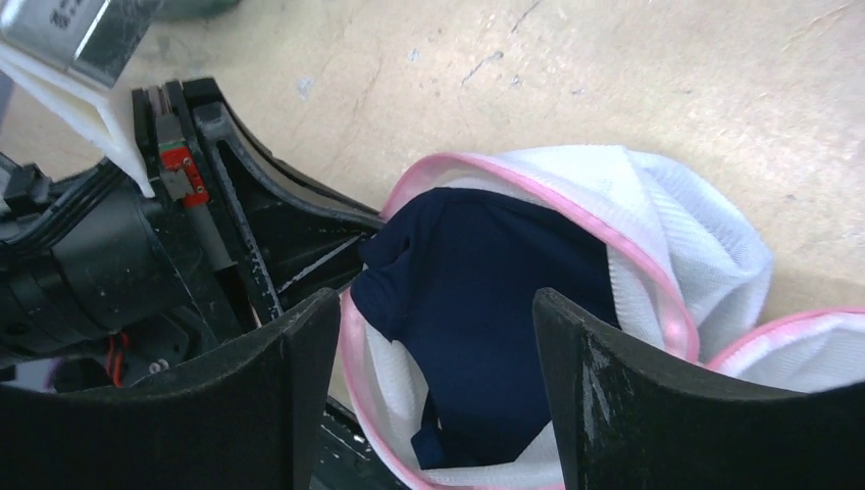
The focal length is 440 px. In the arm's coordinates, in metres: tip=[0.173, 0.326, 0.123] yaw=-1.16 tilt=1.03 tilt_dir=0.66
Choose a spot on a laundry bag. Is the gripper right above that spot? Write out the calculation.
Laundry bag: pixel (689, 255)
Where the gripper would land: (480, 296)
Gap right in the image ≈ 0.083 m
Gap up in the image ≈ 0.015 m
Image right, in the arm's axes = (cos(yaw), sin(yaw)) = (cos(-1.16), sin(-1.16)) = (0.399, -0.917)
Image up, in the arm's axes = (-sin(yaw), cos(yaw)) = (0.917, 0.399)
Move = gap right * image right + gap up * image up = 0.083 * (0.399, -0.917) + 0.015 * (0.917, 0.399) = (0.047, -0.070) m
Target = tip + move = (0.173, 0.326) + (0.047, -0.070) = (0.220, 0.256) m
Length of the move = sqrt(0.047^2 + (-0.070)^2) = 0.084 m
Lined up (within 0.02 m)? 0.084 >= 0.02, so no
